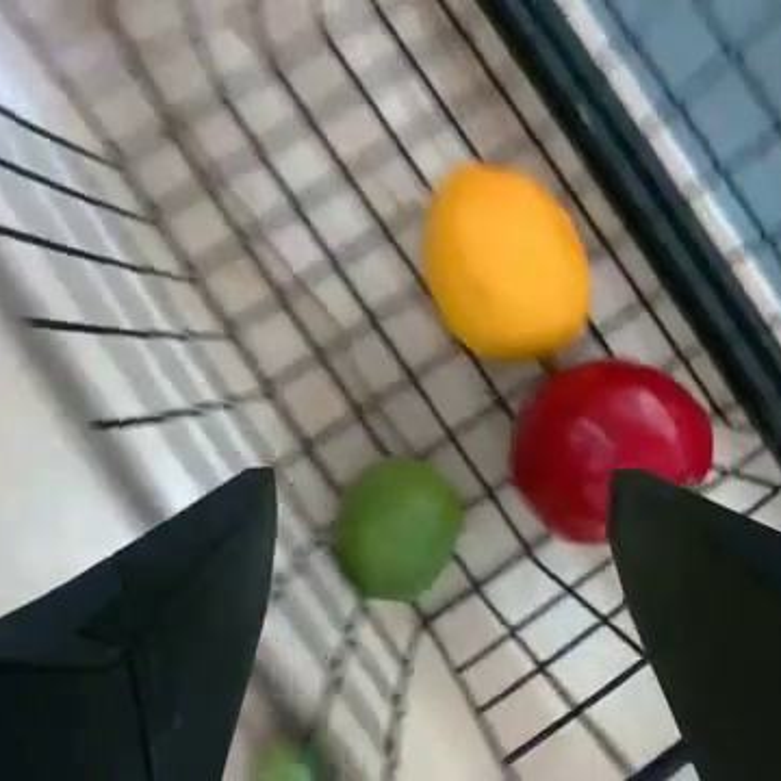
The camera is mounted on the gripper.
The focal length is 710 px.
Which way should the red fruit at x=610, y=443 slide to get farther from the centre of the photo, right or left? Right.
From the wrist camera's view, which side of the red fruit at x=610, y=443 faces away from the gripper: left or right? Right.
If you index the photo as a matrix with rows counted from the top, does the red fruit at x=610, y=443 sit in an earlier row than the yellow-orange fruit at x=506, y=259? No.
